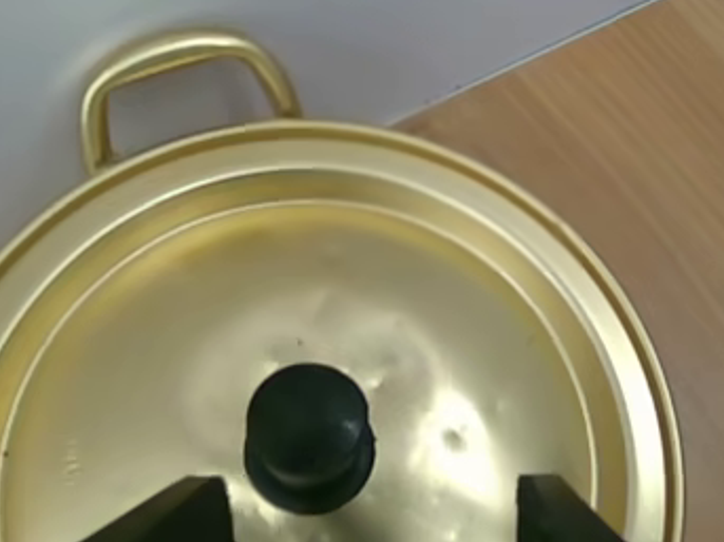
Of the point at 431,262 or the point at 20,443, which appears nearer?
the point at 20,443

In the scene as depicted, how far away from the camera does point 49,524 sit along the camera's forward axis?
18.0cm

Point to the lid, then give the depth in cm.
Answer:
(131,372), 19.3 cm

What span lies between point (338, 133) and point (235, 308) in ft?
0.17

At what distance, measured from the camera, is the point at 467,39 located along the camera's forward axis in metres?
0.29

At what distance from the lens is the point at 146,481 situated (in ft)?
0.59

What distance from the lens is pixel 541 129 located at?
311 mm

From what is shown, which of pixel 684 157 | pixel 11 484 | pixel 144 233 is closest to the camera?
pixel 11 484

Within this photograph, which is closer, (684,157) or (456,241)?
(456,241)

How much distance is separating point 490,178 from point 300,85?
3.00 inches

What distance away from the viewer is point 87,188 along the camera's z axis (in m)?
0.20

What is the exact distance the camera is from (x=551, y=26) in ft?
1.03

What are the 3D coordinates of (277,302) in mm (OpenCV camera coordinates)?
(-20, 8, 200)

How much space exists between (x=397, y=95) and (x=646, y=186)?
9.9 cm

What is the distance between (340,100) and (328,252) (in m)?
0.09

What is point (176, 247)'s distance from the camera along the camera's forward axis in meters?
0.21

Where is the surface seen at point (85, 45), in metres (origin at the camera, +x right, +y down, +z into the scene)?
(-0.063, -0.052, 0.199)

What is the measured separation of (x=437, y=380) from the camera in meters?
0.19
